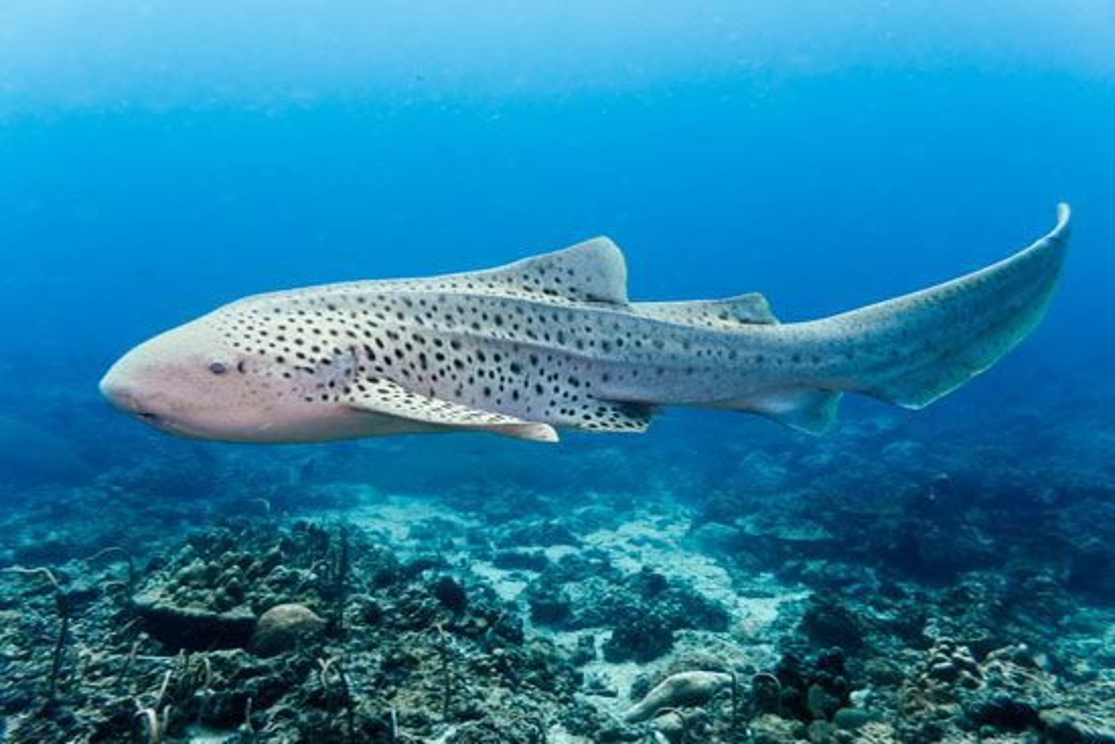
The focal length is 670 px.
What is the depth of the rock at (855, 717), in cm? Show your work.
Opposite edges: (833, 716), (873, 719)
Physical span ~ 24.5 cm
Apparent span = sqrt((873 - 833)**2 + (719 - 716)**2) = 40 px
Depth = focal length * physical span / apparent span = 670 * 24.5 / 40 = 410.4 cm
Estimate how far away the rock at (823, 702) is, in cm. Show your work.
Opposite edges: (816, 684), (816, 719)
Physical span ~ 22.6 cm
Apparent span = 719 - 684 = 35 px
Depth = focal length * physical span / apparent span = 670 * 22.6 / 35 = 432.6 cm
